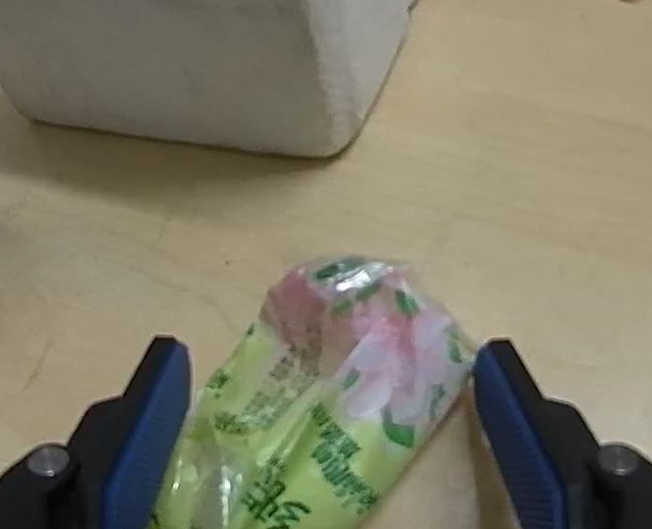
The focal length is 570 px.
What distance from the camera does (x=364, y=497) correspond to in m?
0.108

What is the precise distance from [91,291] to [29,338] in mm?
27

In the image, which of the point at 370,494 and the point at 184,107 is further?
the point at 184,107

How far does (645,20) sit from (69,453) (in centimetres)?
26.5

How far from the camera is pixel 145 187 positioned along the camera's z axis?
197 mm

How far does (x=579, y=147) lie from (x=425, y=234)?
0.209 ft

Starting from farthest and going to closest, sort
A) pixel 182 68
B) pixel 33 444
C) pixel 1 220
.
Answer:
pixel 1 220 > pixel 182 68 > pixel 33 444

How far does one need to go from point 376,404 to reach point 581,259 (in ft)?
0.256

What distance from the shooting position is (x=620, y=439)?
0.389ft

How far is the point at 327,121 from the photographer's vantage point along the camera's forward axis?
173 millimetres

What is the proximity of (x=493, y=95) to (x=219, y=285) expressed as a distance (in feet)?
0.388

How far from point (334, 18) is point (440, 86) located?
0.068 meters

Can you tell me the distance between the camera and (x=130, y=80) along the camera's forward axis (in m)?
0.185

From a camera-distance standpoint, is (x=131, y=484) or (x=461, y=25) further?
(x=461, y=25)

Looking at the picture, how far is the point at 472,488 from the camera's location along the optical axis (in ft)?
0.395

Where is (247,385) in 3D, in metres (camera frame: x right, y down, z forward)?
(-0.018, 0.027, 0.125)

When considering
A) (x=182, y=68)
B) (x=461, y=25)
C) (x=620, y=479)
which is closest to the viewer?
(x=620, y=479)

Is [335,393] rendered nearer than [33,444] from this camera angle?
Yes

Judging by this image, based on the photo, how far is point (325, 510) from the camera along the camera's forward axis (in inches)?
4.11

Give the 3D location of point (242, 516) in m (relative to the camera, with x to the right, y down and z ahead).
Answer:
(-0.016, 0.050, 0.103)

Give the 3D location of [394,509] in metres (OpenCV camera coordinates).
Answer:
(0.015, 0.056, 0.121)

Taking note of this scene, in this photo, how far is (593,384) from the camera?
128 mm

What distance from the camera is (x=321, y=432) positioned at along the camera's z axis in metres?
0.109
